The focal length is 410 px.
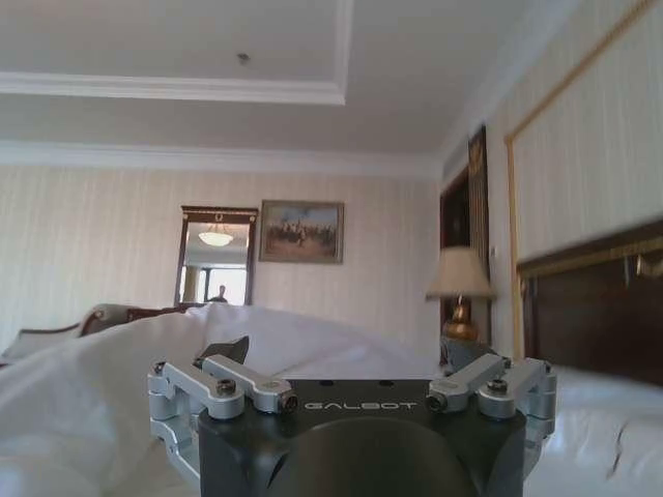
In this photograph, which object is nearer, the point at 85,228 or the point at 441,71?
the point at 441,71

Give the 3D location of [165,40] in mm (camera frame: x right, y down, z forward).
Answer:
(-1044, -1358, 2589)

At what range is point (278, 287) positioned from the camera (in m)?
3.767

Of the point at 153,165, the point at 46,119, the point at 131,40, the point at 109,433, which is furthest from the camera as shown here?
the point at 153,165

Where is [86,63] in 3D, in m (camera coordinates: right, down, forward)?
(-1.714, -1.338, 2.856)

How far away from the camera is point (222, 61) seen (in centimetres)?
278.8

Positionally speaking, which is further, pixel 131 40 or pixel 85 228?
pixel 85 228

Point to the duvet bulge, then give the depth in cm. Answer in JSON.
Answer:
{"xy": [124, 373], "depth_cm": 38.7}

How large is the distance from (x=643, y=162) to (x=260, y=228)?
3026 mm

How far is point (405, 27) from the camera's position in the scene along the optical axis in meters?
2.259

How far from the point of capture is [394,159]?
3.955m

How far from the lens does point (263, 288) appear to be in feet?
12.352

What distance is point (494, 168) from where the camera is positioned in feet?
8.549

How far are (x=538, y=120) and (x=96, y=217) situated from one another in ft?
12.396

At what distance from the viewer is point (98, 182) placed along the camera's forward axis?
12.913ft

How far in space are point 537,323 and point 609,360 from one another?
500 millimetres

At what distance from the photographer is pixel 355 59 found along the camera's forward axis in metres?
2.547

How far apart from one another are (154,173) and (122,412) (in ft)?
13.121
